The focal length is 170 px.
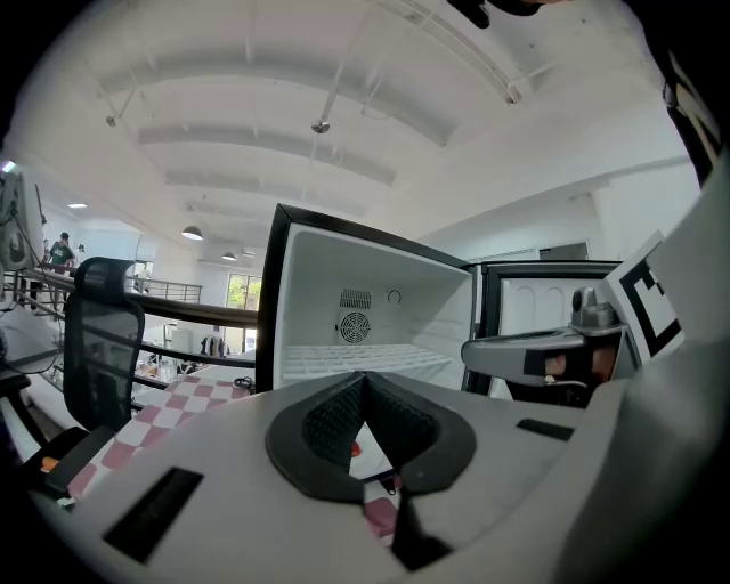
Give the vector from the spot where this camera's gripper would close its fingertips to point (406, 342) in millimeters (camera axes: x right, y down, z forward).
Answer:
(122, 109, 402)

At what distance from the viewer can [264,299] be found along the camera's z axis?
0.581 feet

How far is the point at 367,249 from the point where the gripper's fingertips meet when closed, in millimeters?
176

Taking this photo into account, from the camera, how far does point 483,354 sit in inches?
4.95

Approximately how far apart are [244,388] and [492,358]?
75.4 centimetres

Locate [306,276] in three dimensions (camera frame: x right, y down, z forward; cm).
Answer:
(-13.8, -3.2, 39.3)

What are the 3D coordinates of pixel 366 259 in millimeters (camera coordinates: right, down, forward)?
(3, -53, 293)

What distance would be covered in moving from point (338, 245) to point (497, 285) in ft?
1.046

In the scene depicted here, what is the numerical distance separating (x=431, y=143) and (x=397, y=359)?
3.211 m

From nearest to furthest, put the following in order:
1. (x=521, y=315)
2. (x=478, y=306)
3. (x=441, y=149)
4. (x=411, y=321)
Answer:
(x=521, y=315)
(x=478, y=306)
(x=411, y=321)
(x=441, y=149)

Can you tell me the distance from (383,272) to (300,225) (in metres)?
0.210

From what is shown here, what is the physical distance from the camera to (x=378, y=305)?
48.1 centimetres

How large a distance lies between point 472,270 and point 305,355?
0.401 m

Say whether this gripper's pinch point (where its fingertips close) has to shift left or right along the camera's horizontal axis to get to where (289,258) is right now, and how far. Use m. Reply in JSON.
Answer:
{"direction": "left", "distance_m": 0.096}

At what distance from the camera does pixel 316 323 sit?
15.94 inches

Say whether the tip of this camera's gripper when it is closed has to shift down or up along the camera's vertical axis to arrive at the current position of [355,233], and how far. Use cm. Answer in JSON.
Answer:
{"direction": "up", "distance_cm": 13.1}

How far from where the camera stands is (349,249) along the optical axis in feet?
0.823

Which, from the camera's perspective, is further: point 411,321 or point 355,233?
point 411,321

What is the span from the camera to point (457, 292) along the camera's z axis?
37.9 centimetres

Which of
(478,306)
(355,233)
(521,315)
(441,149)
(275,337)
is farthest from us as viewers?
(441,149)

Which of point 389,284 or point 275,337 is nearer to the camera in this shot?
point 275,337

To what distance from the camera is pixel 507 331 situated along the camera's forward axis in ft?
0.918

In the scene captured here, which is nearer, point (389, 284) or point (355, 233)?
point (355, 233)

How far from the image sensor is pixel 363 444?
1.012 feet

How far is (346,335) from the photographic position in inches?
17.09

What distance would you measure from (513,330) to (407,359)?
22.8 centimetres

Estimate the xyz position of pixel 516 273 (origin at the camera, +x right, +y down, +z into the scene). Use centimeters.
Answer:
(30.3, -3.4, 27.8)
